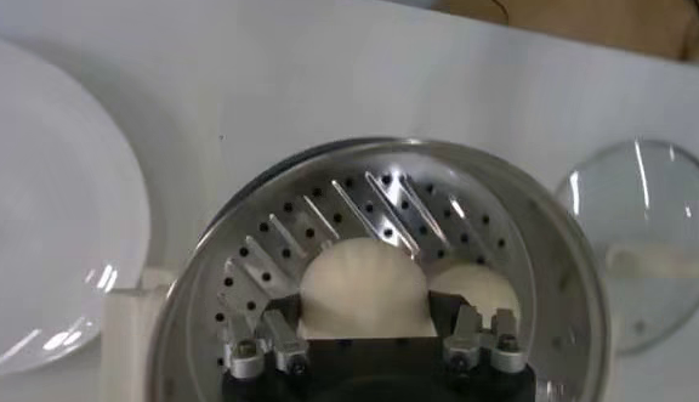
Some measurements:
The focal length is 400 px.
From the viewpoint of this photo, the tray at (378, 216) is 30 cm away.
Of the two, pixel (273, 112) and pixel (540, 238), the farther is pixel (273, 112).
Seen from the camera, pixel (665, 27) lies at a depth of 115 cm.
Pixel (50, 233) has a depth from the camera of 40 cm.
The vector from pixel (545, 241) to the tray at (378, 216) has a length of 12 cm.
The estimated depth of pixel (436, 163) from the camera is 29 cm.
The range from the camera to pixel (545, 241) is 29 cm.
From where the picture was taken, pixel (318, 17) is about 41 cm away.
